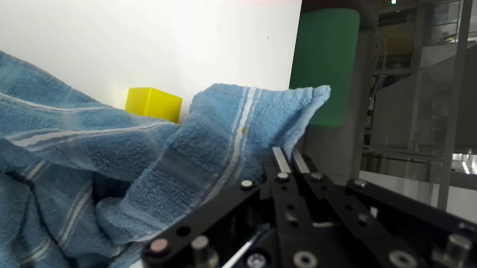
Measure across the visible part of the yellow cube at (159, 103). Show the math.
Physical size ≈ 6.7 cm
Edge pixels: (127, 97), (180, 108)
Apparent size = √((180 − 127)² + (108 − 97)²) = 54 px
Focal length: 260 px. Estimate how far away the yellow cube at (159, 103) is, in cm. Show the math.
Distance = focal length × physical size ÷ apparent size = 260 × 6.7 ÷ 54 = 32.3 cm
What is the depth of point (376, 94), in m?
2.36
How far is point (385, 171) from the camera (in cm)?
212.3
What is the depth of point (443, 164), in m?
1.57
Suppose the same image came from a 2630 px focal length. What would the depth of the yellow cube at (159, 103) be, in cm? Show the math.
Distance = focal length × physical size ÷ apparent size = 2630 × 6.7 ÷ 54 = 326.3 cm
